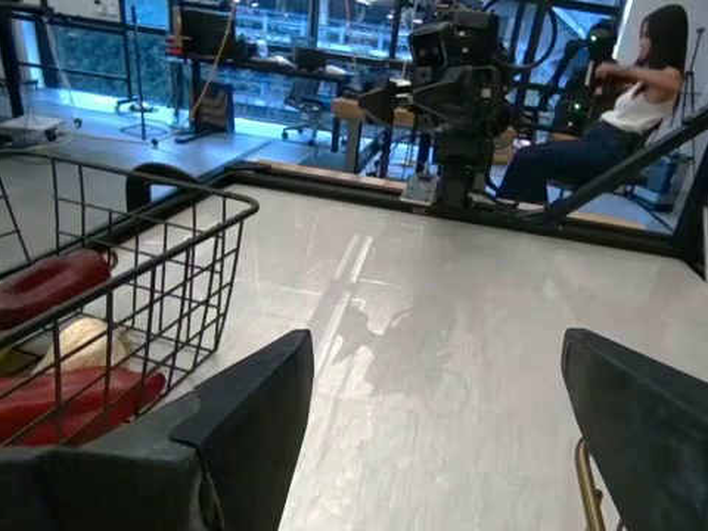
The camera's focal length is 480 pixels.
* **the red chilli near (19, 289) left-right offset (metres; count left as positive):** +0.264
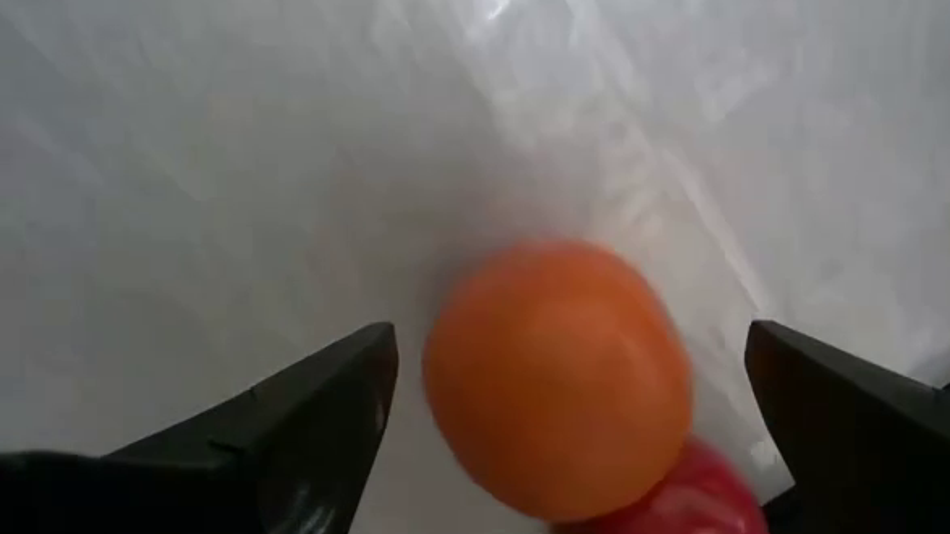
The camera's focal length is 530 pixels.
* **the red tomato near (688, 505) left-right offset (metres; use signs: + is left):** -0.047
